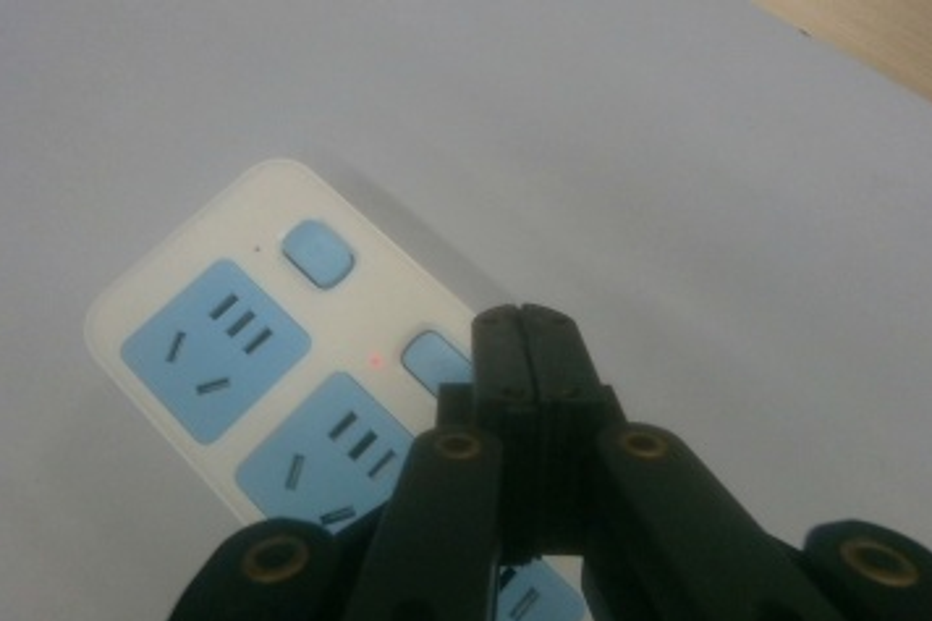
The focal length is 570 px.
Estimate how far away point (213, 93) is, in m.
0.192
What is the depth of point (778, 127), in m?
0.193
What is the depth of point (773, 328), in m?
0.171
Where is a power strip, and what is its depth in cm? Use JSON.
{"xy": [278, 334], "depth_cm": 13.6}
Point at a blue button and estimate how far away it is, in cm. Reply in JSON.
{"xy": [315, 250], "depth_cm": 14.3}
